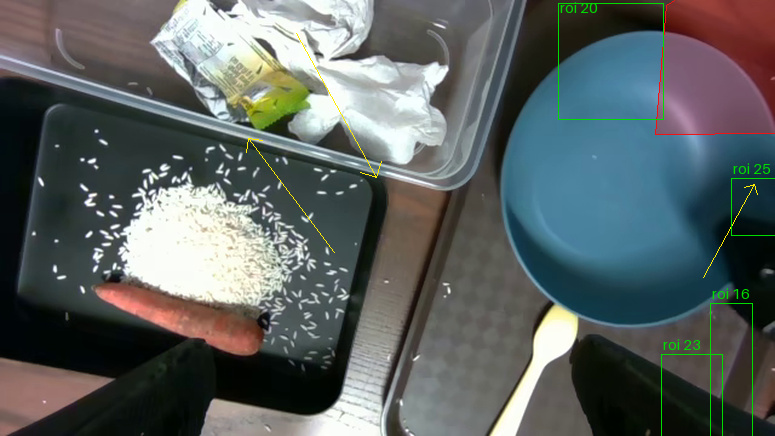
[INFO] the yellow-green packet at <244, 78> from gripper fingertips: 25.0 centimetres
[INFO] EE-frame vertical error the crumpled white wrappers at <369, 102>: up by 2.7 centimetres
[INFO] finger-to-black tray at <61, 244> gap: 32.2 centimetres
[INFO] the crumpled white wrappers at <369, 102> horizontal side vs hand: left
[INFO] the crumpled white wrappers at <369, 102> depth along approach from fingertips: 19.7 centimetres
